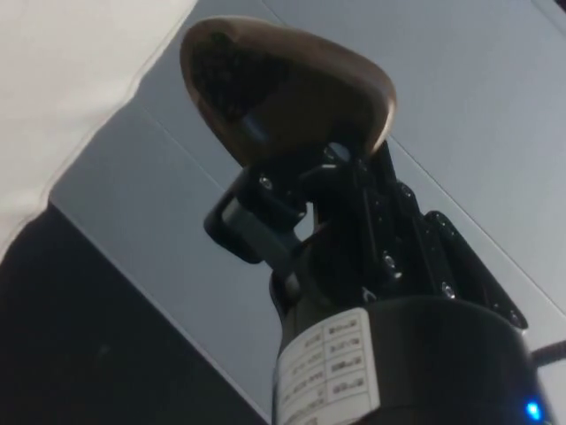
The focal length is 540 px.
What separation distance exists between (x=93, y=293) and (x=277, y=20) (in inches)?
30.57

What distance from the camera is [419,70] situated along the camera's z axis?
113.7 cm

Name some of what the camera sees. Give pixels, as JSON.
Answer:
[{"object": "cup", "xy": [283, 88]}]

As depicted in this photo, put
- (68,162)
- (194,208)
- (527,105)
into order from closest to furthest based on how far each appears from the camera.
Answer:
(68,162), (527,105), (194,208)

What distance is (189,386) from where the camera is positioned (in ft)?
4.53

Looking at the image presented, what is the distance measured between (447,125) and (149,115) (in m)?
0.67

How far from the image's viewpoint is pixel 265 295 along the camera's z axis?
4.409 feet

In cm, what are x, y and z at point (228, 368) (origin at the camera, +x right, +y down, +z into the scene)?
(-14.7, 38.6, 141.8)

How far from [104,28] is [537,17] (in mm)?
880

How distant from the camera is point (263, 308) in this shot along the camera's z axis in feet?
4.45

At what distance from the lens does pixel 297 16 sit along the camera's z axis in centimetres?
115.3

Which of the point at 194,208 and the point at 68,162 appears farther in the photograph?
the point at 194,208

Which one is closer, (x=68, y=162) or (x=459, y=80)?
(x=68, y=162)

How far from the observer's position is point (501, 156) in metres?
1.15

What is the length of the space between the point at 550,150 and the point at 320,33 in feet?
1.78

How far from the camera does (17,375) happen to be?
1.20m

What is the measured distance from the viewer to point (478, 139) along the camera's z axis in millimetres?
1154

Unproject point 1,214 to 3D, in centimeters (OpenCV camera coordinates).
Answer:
(-36.2, -0.9, 69.4)
